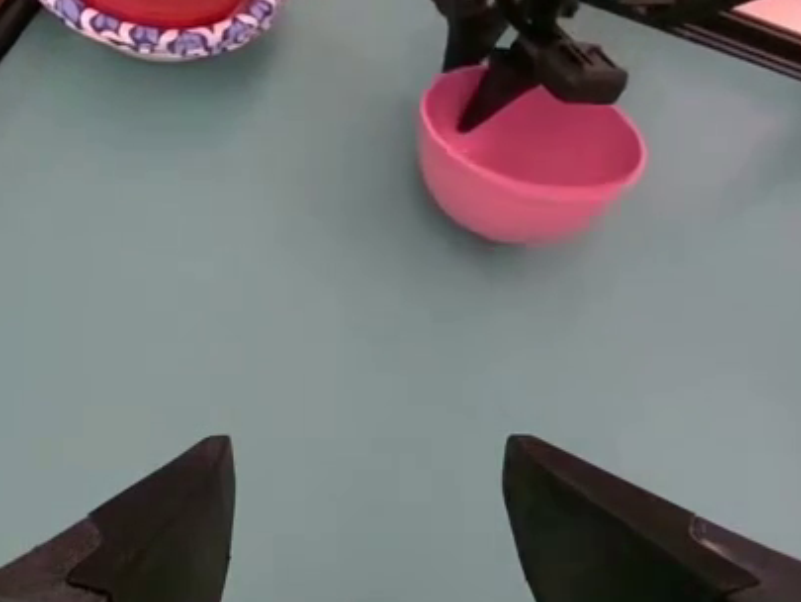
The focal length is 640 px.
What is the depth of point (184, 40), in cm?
45.6
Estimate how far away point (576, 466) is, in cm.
9.2
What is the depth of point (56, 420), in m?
0.354
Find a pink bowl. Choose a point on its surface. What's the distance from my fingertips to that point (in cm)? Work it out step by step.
Where the fingertips would meet: at (370, 467), depth ≈ 11.0 cm
Pink bowl: at (548, 143), depth ≈ 46.5 cm
Forward = object depth - fingertip depth = 46.5 - 11.0 = 35.5 cm
Right of the fingertips ≈ 16.3 cm
Down from the fingertips ≈ -17.3 cm
Straight-line distance = √(forward² + right² + down²) = √(35.5² + 16.3² + (-17.3)²) = 42.7 cm
